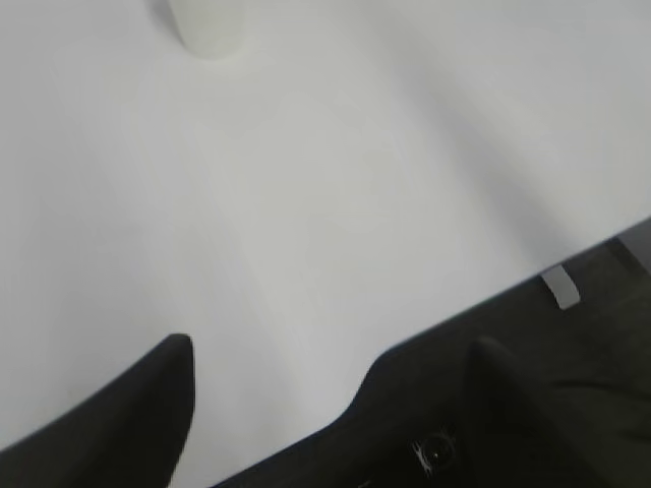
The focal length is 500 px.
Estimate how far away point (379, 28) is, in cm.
45.7
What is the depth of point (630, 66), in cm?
46.5
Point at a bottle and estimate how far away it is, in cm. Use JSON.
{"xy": [211, 24], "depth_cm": 39.1}
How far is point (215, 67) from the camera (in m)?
0.417
